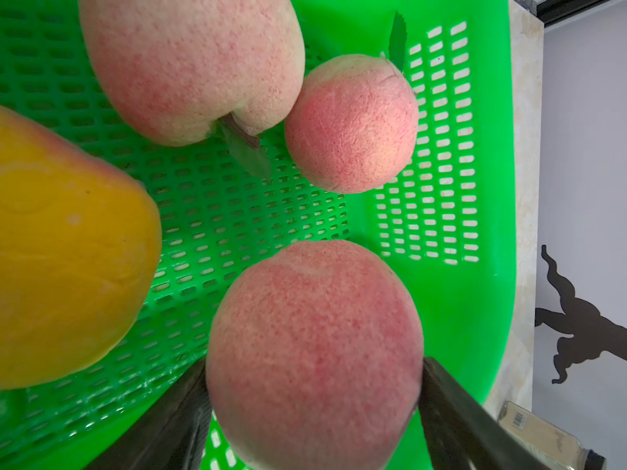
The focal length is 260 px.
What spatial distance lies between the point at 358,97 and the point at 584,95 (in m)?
0.55

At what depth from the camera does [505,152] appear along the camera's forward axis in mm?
145

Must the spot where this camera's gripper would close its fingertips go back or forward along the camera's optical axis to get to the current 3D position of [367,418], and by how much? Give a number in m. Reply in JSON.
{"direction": "back", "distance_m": 0.028}

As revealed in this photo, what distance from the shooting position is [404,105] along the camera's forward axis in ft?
0.42

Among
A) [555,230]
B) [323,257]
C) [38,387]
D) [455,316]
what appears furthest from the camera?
[555,230]

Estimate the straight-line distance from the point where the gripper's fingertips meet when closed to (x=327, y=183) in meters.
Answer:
0.09

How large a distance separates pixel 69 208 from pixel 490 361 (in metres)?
0.21

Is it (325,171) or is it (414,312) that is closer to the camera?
(414,312)

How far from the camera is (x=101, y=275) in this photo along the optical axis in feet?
0.24

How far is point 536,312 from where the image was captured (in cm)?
53.5

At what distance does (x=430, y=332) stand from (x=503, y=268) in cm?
6.0

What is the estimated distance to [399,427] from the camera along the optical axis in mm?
73

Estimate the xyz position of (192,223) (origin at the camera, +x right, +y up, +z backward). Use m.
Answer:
(-0.067, 0.006, -0.145)

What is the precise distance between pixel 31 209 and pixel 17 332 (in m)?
0.03

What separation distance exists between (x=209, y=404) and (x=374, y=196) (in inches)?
6.42

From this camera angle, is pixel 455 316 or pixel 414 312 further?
pixel 455 316

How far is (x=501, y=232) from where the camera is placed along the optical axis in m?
0.16

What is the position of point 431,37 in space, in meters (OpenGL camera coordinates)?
(0.070, 0.109, -0.152)

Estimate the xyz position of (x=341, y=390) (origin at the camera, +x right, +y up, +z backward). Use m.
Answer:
(0.007, -0.037, -0.069)

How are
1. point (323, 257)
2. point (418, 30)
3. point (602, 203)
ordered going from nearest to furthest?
point (323, 257) < point (418, 30) < point (602, 203)

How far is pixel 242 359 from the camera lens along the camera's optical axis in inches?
2.88

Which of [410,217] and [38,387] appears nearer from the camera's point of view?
[38,387]

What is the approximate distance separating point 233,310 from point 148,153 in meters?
0.10

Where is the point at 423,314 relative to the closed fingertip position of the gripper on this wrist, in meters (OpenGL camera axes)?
(0.080, -0.006, -0.097)

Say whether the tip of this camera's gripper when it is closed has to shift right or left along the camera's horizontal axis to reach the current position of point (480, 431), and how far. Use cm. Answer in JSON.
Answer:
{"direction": "right", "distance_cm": 3.8}

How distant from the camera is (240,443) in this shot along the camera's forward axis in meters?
0.07

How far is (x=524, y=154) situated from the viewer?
394 mm
